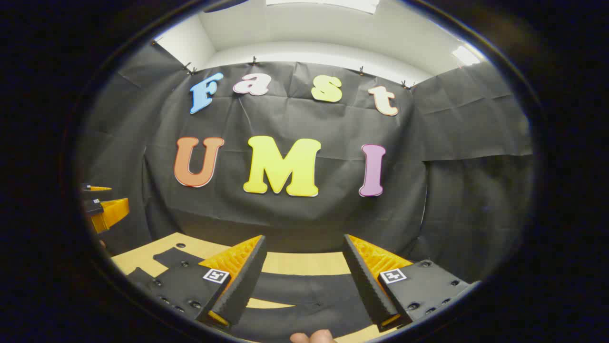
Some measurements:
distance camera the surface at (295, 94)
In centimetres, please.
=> approximately 77.2 cm
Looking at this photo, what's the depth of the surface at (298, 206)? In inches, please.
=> approximately 28.1 in
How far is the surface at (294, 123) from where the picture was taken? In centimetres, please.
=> approximately 75.1 cm
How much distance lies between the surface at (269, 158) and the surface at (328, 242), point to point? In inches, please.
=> approximately 22.9 in
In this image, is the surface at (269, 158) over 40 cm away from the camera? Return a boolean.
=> true
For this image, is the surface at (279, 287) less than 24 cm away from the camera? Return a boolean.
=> false
